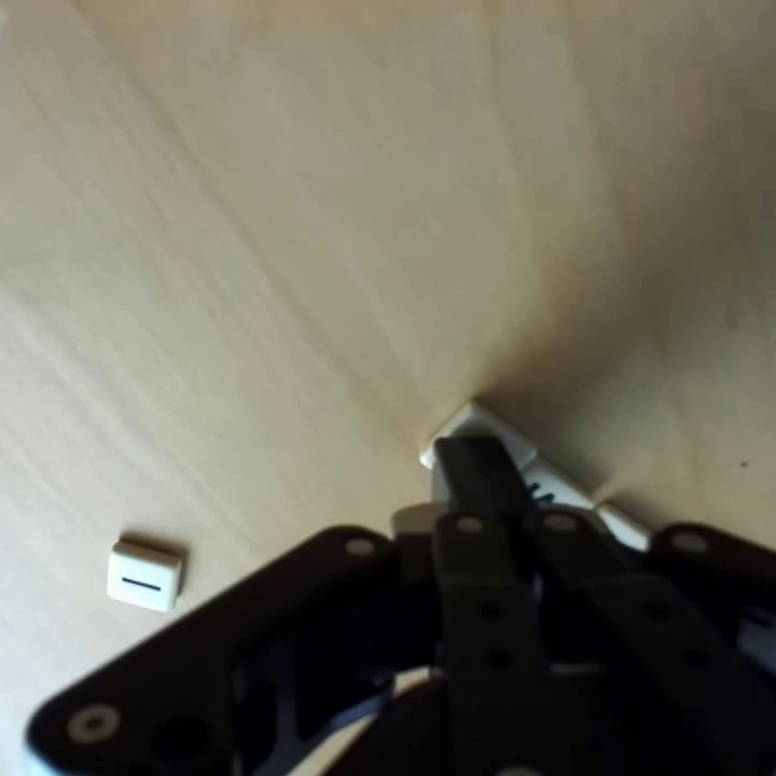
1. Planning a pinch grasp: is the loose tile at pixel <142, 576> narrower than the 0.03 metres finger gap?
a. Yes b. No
a
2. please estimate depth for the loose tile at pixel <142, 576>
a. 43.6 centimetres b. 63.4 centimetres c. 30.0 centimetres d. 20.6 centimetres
d
